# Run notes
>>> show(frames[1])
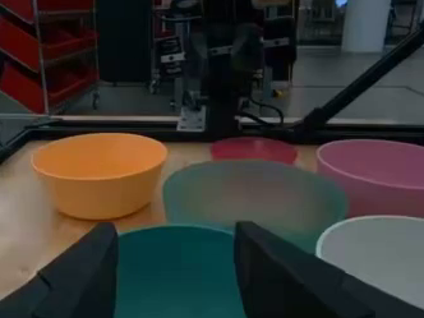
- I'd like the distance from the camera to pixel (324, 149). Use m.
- 0.543 metres from the camera.
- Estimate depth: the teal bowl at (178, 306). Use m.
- I'd say 0.314 metres.
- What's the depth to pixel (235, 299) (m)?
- 0.316 metres or so.
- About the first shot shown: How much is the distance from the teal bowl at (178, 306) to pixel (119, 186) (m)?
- Somewhere around 0.181 metres.
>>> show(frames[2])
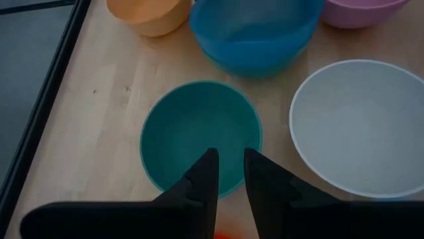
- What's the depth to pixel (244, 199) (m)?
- Estimated at 0.293 metres.
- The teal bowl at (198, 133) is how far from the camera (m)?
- About 0.322 metres from the camera.
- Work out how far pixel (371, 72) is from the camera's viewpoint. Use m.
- It's 0.250 metres away.
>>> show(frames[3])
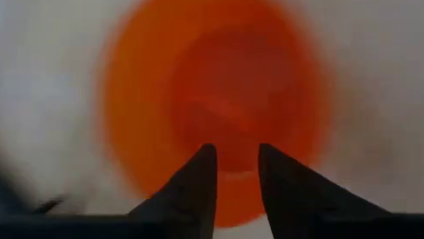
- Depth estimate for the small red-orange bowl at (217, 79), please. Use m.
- Somewhere near 0.179 metres.
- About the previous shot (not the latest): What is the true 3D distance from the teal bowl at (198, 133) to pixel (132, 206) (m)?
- About 0.287 metres apart.
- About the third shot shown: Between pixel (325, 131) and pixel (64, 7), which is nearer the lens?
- That's pixel (325, 131).
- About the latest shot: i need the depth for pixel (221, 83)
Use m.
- It's about 0.178 metres away.
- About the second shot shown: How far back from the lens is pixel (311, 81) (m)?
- Around 0.250 metres.
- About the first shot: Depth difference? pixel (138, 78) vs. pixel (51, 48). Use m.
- Around 1.341 metres, I think.
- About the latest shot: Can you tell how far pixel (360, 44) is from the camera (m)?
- Roughly 0.149 metres from the viewpoint.
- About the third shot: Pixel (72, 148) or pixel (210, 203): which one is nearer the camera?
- I'd say pixel (210, 203).
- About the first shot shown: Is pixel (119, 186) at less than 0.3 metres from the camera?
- No.
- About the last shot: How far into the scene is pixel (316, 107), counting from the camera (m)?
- About 0.160 metres.
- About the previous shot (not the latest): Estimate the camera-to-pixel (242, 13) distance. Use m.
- Maybe 0.353 metres.
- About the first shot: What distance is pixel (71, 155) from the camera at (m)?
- Roughly 0.560 metres.
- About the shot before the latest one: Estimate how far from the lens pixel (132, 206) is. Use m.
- About 0.035 metres from the camera.
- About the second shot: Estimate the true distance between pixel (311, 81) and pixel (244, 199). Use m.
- Around 0.174 metres, point to point.
